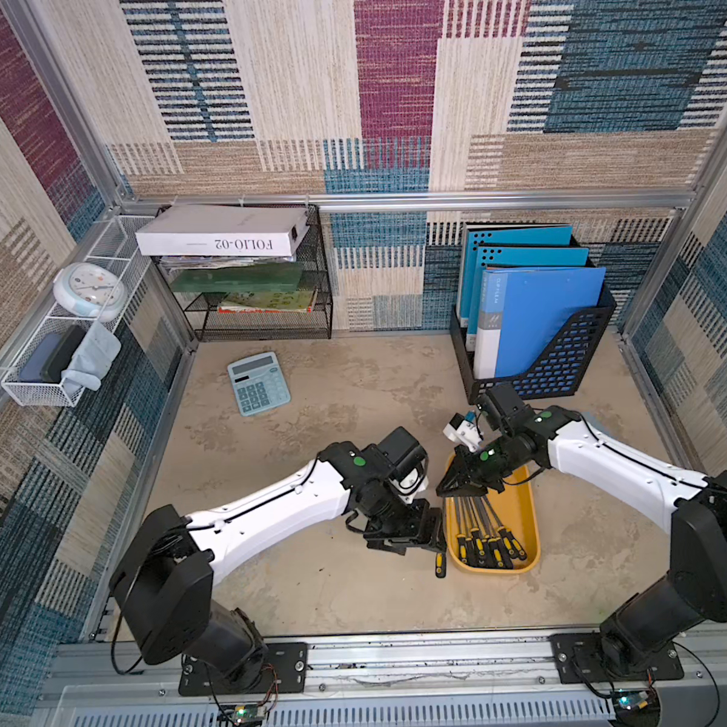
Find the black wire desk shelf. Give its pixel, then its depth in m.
(228, 268), 0.820 m
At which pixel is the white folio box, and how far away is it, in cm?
(246, 229), 81.8 cm
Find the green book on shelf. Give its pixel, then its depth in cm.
(275, 277), 103.2 cm
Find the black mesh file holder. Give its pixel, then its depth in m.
(555, 366), 1.008 m
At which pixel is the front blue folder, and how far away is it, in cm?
(522, 311), 94.0 cm
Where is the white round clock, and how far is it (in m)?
(91, 290), 0.763 m
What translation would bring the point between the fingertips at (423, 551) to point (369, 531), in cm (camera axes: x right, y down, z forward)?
-8.7, -4.8, -4.6
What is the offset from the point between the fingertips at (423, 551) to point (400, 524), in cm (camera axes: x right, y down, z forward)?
-4.0, -6.9, -7.9
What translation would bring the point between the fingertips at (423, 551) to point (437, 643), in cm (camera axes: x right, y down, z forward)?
2.6, 16.7, 2.5
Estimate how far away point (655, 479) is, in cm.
50.3
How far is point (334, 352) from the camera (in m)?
1.204
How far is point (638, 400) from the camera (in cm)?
109.5
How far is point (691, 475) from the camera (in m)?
0.493
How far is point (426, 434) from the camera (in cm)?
103.1
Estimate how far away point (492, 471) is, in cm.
73.5
